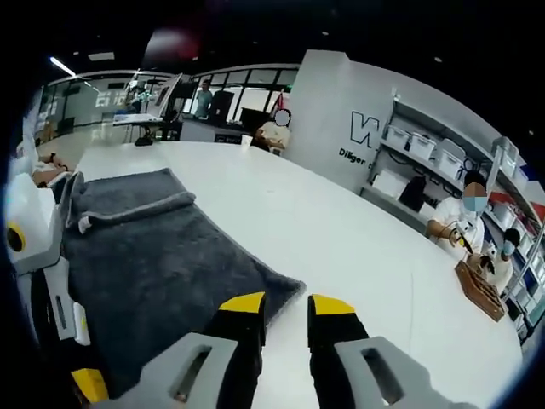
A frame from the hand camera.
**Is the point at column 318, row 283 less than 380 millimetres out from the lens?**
yes

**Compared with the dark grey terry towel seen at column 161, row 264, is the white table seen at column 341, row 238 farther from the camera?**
yes

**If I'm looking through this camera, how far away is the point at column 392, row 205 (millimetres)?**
approximately 2107 millimetres

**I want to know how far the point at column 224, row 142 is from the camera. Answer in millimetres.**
approximately 2421 millimetres

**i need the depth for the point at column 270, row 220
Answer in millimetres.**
approximately 406 millimetres

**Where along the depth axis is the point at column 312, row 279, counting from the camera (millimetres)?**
approximately 281 millimetres

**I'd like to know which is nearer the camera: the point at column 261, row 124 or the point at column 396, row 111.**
the point at column 396, row 111

